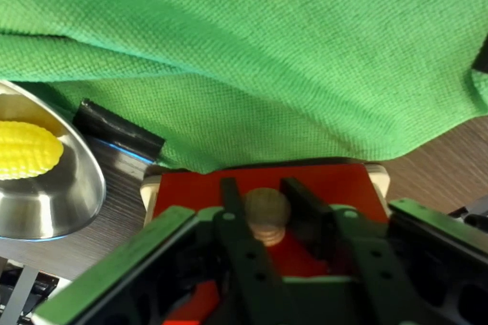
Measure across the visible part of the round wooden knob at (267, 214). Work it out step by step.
True span ~ 2.8 cm
Edges: (264, 187), (272, 246)
Apparent span = sqrt((272 - 264)**2 + (246 - 187)**2) = 60 px
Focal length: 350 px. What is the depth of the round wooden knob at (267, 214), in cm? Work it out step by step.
Depth = focal length * true span / apparent span = 350 * 2.8 / 60 = 16.3 cm
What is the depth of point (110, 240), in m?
0.278
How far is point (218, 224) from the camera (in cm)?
12.2
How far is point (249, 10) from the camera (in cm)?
14.9
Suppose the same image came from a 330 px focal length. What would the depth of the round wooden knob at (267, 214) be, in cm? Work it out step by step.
Depth = focal length * true span / apparent span = 330 * 2.8 / 60 = 15.4 cm
